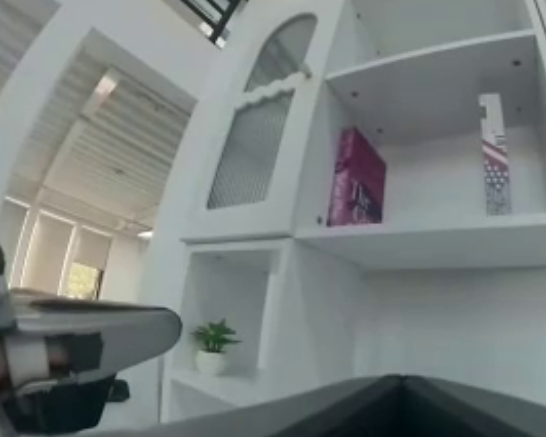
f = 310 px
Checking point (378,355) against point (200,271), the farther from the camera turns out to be point (200,271).
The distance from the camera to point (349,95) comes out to 59.9 cm.
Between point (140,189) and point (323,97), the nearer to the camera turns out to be point (323,97).
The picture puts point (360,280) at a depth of 62.3 cm.
